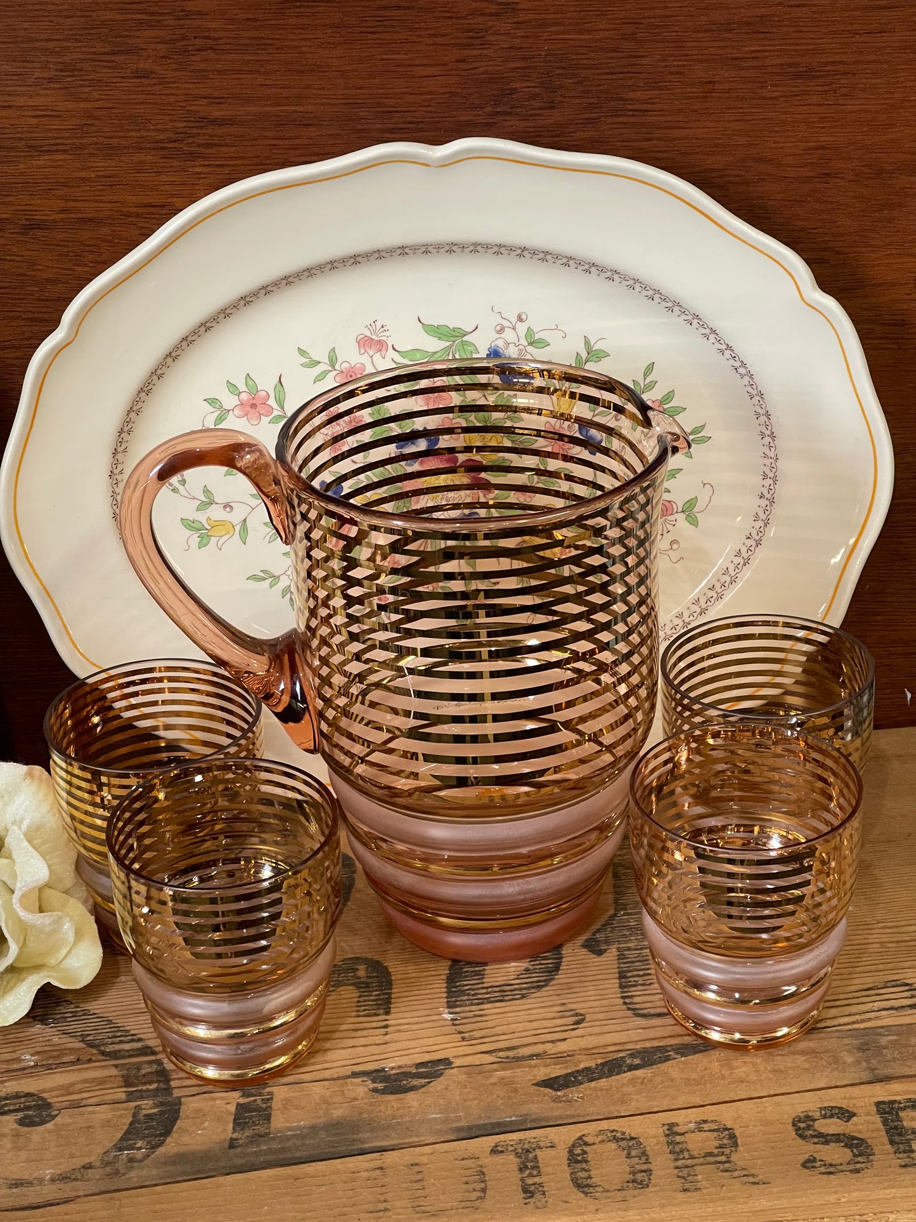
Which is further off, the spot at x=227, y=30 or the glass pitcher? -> spot at x=227, y=30
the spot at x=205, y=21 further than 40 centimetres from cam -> yes
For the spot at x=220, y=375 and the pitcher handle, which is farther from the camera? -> spot at x=220, y=375
